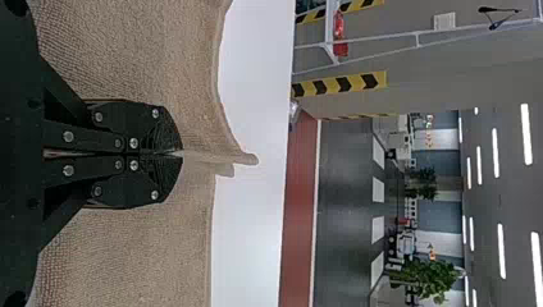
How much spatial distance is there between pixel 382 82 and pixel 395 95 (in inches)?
10.31

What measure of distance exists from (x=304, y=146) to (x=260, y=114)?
2.435 m

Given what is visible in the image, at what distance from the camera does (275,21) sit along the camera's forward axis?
0.486 metres

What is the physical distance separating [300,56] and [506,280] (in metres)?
7.505

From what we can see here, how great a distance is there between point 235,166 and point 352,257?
15.340ft

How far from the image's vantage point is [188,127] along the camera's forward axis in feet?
0.955

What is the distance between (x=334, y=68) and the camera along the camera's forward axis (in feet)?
6.975

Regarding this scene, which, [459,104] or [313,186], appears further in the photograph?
[313,186]

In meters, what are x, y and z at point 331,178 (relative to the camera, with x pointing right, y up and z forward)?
(0.713, -0.336, 3.587)

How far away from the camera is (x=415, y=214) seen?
13631mm

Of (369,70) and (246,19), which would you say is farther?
(369,70)

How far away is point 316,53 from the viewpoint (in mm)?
2201

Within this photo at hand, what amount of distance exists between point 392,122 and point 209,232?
7.251 m

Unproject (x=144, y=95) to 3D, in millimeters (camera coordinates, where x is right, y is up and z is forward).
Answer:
(-119, 52, 250)

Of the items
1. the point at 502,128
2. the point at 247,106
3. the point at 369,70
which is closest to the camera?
the point at 247,106

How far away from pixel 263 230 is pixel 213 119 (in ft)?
0.686

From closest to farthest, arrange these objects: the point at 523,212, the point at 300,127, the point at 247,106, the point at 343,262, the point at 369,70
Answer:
the point at 247,106
the point at 369,70
the point at 300,127
the point at 343,262
the point at 523,212

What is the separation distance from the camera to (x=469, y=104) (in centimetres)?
224.4

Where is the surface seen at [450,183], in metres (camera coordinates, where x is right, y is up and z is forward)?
(8.250, -1.478, 13.059)

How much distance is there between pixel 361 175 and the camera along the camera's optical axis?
5297 millimetres

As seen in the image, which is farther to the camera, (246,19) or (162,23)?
(246,19)

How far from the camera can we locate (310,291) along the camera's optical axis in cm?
293.2

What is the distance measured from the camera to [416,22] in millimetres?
1919
